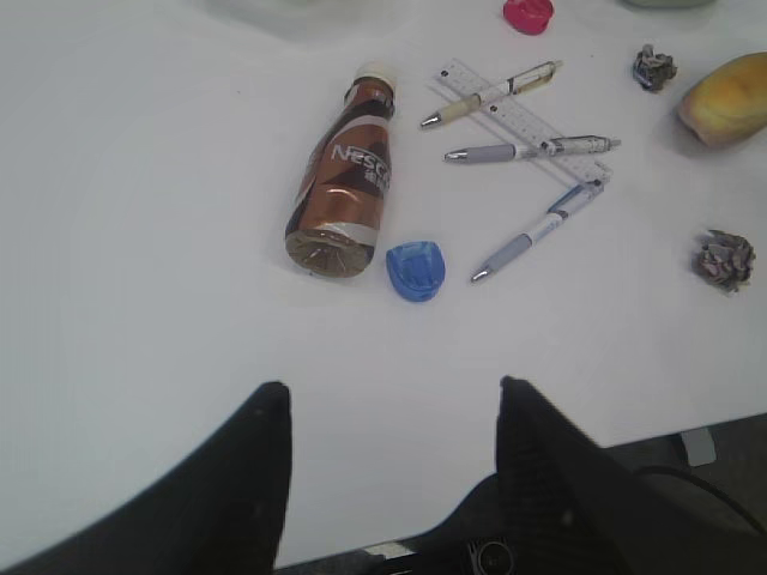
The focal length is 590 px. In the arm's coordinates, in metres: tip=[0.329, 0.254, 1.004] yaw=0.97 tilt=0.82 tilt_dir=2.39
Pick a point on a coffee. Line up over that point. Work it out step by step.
Coffee: pixel (345, 193)
Spot straight below the gripper: (317, 503)
Offset right in the image: about 0.003 m
Offset up in the image: about 0.174 m
Image right, in the arm's axes = (cos(yaw), sin(yaw)) = (cos(0.97), sin(0.97)) = (0.565, 0.825)
Image up, in the arm's axes = (-sin(yaw), cos(yaw)) = (-0.825, 0.565)
Move = offset right * image right + offset up * image up = 0.003 * (0.565, 0.825) + 0.174 * (-0.825, 0.565) = (-0.142, 0.101) m
New position = tip + move = (0.329, 0.254) + (-0.142, 0.101) = (0.187, 0.355) m
Length of the move = sqrt((-0.142)^2 + 0.101^2) = 0.174 m
Lined up before the move (within 0.02 m)? 0.174 >= 0.02, so no
